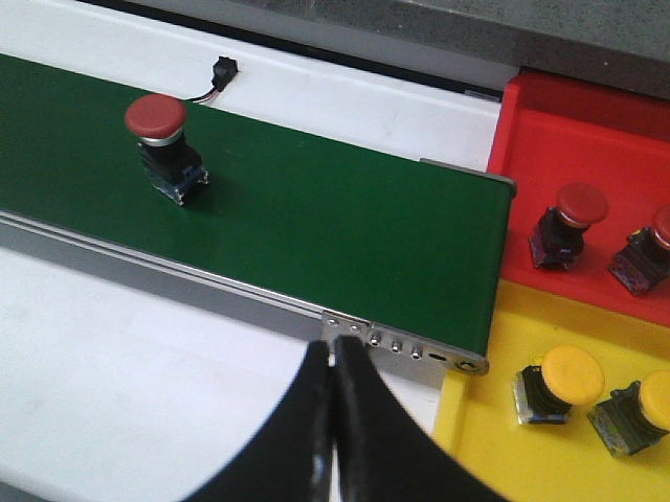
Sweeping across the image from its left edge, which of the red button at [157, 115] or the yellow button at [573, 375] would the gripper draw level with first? the red button
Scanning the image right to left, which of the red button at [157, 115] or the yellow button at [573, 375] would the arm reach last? the red button
